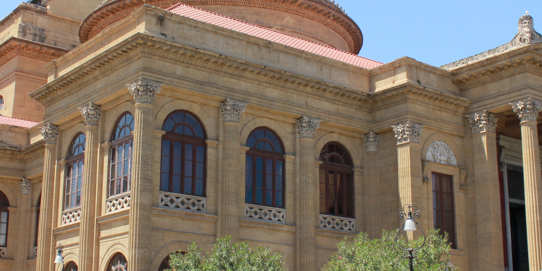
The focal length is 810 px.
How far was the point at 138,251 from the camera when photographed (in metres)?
25.7

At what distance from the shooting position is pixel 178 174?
28.0 metres

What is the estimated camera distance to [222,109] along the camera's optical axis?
29.2 m

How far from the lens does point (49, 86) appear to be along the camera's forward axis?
3185 cm

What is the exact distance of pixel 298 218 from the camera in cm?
3026

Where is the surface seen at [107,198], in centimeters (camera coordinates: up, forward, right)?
(-218, 2841, -572)

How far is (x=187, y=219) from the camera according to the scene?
1086 inches

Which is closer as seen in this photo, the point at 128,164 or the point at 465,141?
the point at 128,164

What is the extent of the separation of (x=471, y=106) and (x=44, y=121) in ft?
56.6

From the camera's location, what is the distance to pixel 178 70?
2819 cm

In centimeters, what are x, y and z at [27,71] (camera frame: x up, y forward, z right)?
(332, 4282, -1276)

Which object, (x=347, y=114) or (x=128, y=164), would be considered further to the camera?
(x=347, y=114)

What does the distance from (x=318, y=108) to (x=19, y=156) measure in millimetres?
15221

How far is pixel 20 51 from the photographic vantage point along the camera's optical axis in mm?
42742

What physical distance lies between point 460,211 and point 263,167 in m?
8.38

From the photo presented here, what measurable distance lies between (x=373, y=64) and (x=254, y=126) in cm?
827

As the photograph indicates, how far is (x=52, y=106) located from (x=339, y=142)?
11.6 m

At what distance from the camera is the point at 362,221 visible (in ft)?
108

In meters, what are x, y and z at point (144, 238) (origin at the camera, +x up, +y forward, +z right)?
(-3.27, 25.95, -4.05)

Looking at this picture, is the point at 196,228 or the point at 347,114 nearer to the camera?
the point at 196,228

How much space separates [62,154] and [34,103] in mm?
11733
